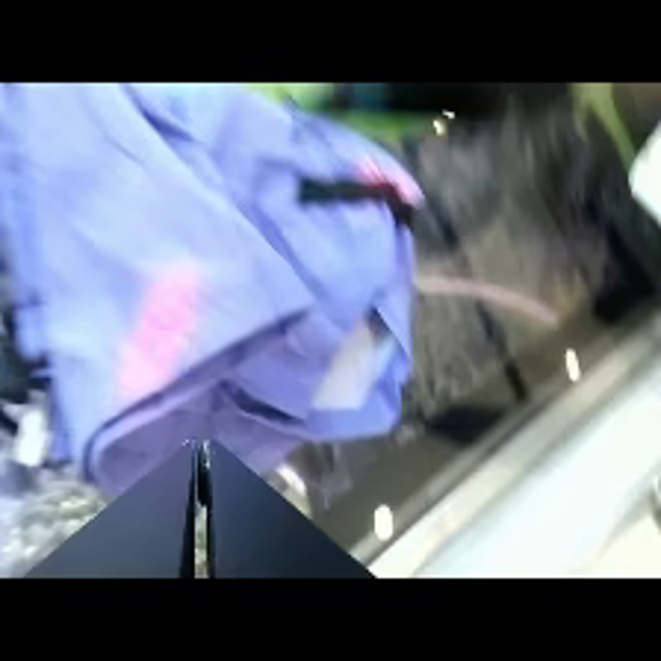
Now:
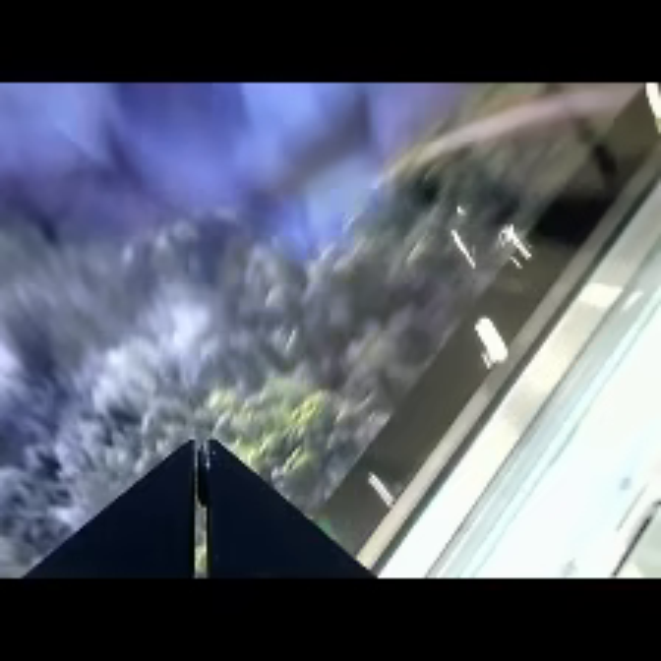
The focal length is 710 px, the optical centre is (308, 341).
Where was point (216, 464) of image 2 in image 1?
on the gripper
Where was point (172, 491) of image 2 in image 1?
on the gripper
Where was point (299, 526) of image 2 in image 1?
on the gripper
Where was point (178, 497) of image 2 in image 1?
on the gripper
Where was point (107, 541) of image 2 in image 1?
on the gripper
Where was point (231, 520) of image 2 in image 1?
on the gripper
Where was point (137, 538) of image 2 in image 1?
on the gripper
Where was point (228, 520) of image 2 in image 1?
on the gripper
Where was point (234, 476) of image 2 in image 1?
on the gripper
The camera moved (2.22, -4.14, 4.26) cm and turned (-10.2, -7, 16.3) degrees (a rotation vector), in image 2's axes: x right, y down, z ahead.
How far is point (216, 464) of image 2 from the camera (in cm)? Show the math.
Match in image 1: it moves with the camera, so can't triangulate
Estimated depth: about 14.5 cm
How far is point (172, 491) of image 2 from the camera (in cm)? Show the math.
Match in image 1: it moves with the camera, so can't triangulate
Estimated depth: about 12.9 cm
